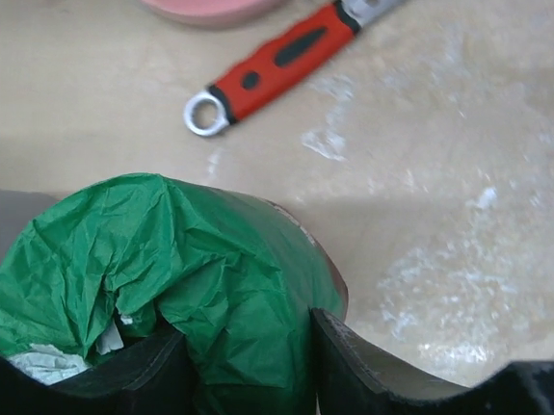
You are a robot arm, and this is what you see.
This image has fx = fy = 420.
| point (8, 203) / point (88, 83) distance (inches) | 4.5 |
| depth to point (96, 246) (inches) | 4.5 |
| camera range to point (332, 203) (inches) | 11.6 |
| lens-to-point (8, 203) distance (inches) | 10.4 |
